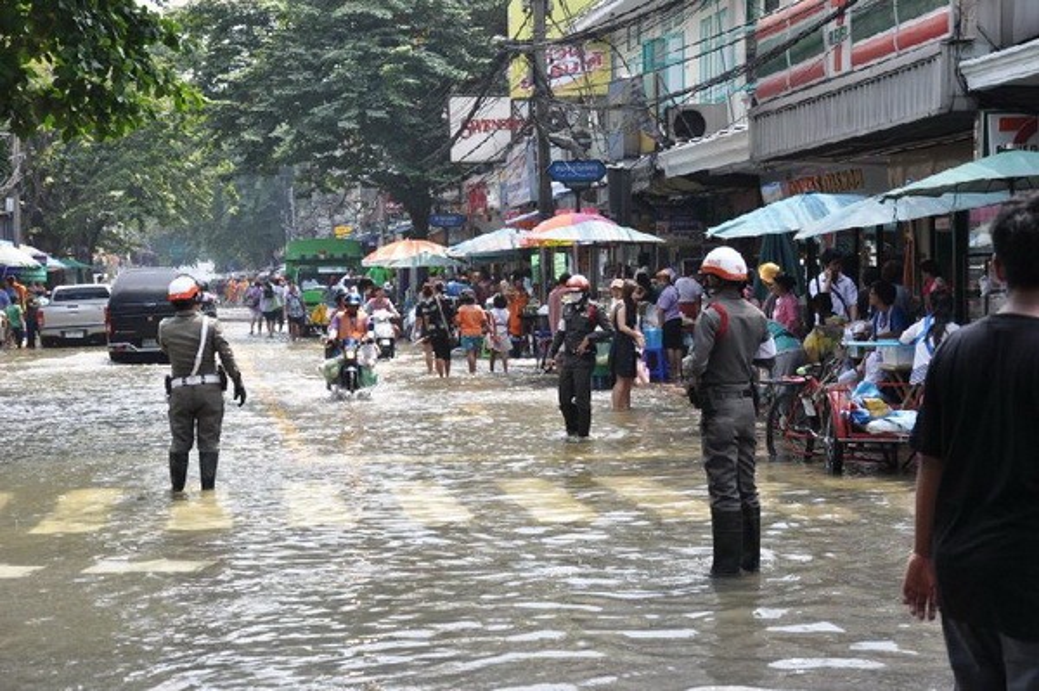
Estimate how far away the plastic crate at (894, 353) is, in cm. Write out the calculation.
Endpoints: (875, 349), (913, 349)
Actual size: about 31.6 cm
Apparent size = 913 - 875 = 38 px
Focal length: about 1730 px
Distance from the camera = focal length * actual size / apparent size = 1730 * 31.6 / 38 = 1438.6 cm
